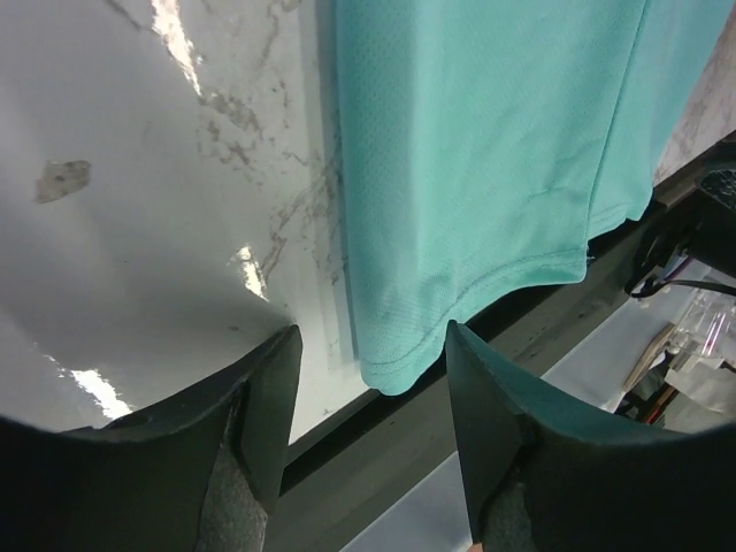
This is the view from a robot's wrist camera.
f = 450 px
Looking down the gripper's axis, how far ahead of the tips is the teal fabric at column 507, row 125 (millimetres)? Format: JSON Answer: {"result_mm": 62}
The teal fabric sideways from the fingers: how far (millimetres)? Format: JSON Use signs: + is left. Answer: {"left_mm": -49}
